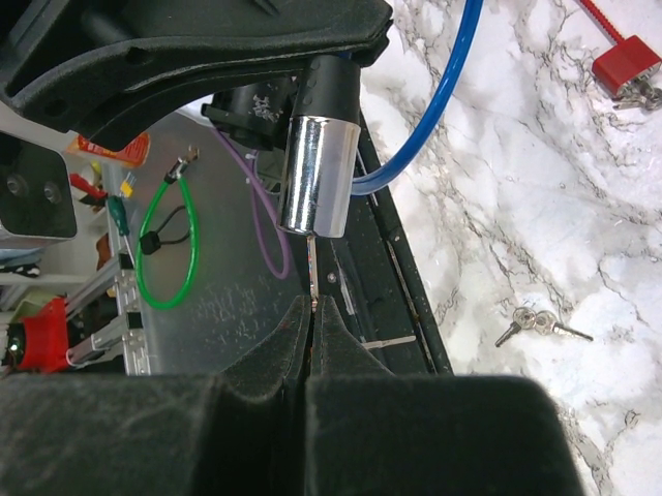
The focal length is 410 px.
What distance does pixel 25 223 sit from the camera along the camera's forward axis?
156 mm

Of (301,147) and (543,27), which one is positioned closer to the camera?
(301,147)

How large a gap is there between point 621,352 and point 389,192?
0.850 feet

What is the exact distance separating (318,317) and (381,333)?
1.085 ft

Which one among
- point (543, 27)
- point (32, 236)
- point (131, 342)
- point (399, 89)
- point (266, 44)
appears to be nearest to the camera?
point (266, 44)

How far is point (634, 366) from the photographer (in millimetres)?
302

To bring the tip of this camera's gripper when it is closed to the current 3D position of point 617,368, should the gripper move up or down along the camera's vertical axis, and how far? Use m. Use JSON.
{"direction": "down", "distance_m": 0.071}

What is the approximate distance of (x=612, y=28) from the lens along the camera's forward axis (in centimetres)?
31.8

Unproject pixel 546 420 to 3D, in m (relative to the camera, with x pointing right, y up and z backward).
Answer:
(0.017, -0.013, -0.032)

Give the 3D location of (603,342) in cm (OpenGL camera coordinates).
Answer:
(21.1, -7.2, -31.5)

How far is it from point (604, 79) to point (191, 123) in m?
0.582

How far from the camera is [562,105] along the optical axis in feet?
1.133

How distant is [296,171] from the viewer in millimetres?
134

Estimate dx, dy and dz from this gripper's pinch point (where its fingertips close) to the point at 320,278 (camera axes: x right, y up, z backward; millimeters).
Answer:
(-10, -14, -336)

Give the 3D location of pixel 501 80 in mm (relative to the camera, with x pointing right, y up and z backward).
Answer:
(157, 160, -378)

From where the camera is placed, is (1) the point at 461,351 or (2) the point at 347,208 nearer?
(2) the point at 347,208

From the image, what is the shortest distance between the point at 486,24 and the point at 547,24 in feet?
0.186

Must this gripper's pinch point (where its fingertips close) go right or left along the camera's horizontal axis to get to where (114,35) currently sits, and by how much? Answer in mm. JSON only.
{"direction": "left", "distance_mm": 63}

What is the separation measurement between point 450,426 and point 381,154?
0.440 meters

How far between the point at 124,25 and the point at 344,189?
0.088 metres

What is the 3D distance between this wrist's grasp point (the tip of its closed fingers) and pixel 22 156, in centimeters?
13.2

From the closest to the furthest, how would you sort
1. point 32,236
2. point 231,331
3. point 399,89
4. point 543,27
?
point 32,236 < point 543,27 < point 399,89 < point 231,331

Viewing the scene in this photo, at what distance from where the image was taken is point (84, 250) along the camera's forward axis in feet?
7.326

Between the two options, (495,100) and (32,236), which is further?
(495,100)

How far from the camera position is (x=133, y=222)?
2.529 feet

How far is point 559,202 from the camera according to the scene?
13.43 inches

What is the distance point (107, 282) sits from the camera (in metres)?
0.803
